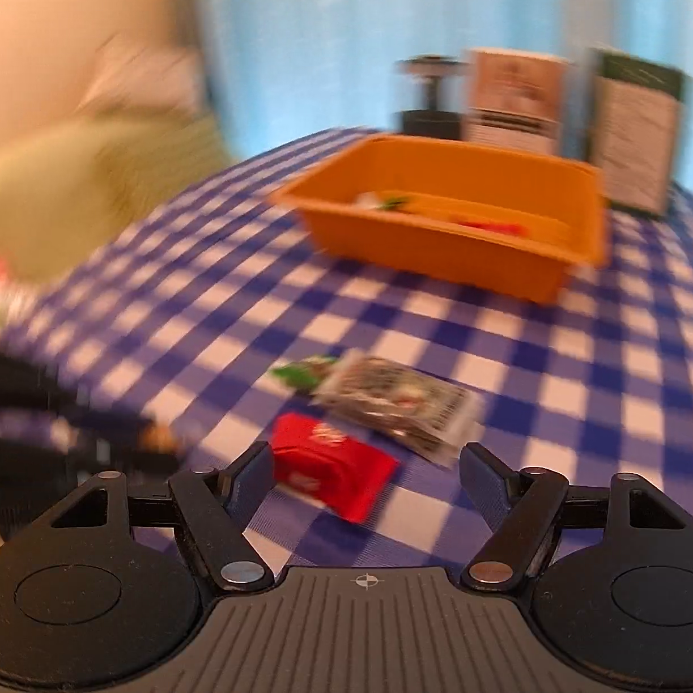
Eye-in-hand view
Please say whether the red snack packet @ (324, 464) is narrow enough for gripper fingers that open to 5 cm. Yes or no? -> Yes
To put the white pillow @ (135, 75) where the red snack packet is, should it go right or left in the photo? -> Right
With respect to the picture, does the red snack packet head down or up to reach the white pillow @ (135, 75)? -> Up
